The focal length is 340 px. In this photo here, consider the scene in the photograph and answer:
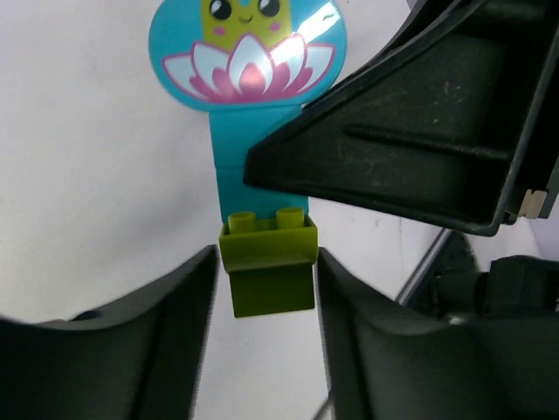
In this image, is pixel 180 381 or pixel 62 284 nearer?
pixel 180 381

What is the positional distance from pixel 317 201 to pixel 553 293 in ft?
0.816

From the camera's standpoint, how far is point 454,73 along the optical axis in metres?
0.098

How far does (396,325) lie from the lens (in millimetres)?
71

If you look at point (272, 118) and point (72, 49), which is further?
point (72, 49)

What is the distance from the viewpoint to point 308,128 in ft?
0.348

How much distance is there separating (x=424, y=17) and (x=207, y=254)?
106 mm

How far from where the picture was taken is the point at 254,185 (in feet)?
0.366

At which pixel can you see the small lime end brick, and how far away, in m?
(270, 262), 0.116 m

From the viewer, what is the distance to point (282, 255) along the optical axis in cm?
11.6

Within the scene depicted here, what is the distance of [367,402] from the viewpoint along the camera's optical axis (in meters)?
0.068

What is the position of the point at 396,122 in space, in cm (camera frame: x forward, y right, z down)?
(10.3, 3.6, -2.7)

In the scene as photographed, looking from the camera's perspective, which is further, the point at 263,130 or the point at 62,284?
the point at 62,284

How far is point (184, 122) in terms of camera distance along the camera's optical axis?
0.969 ft

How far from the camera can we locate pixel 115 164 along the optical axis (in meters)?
0.261

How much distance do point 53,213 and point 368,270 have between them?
12.66 inches

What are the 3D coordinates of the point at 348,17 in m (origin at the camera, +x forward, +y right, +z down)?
(0.430, 0.089, -0.247)

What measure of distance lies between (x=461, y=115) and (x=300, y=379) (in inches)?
12.18
